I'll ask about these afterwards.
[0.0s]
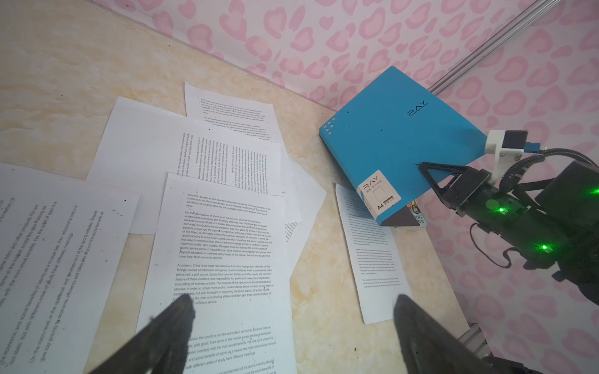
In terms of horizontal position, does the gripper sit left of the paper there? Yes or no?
no

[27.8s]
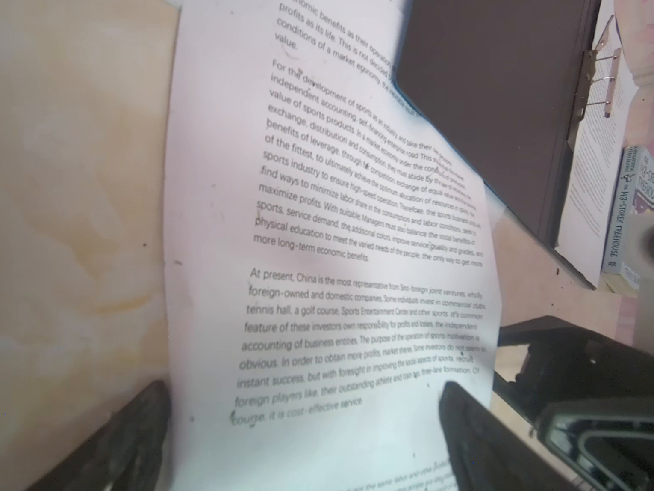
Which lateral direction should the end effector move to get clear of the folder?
left

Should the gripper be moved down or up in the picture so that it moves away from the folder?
down

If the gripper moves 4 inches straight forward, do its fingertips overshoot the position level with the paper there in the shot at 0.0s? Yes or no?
no

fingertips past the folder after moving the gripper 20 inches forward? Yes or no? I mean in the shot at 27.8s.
yes

